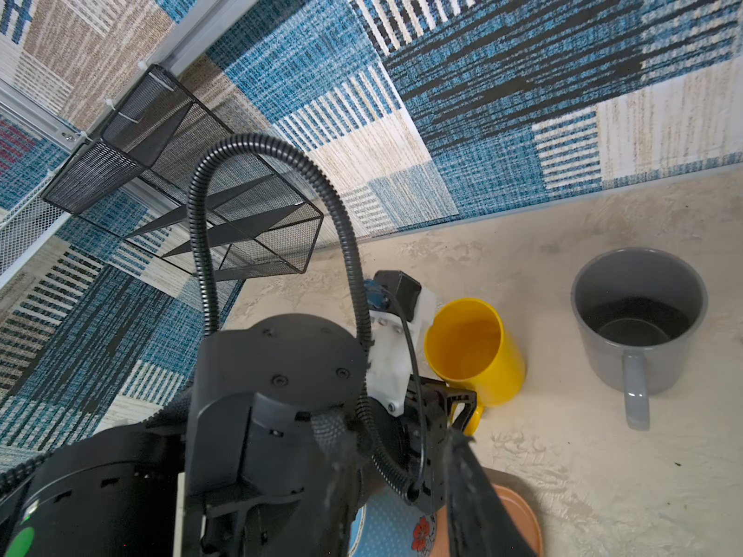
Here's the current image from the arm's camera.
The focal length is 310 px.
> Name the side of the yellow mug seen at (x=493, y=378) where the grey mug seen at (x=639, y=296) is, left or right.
Right
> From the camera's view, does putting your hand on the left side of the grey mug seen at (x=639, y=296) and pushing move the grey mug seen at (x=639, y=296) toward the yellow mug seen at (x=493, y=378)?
No
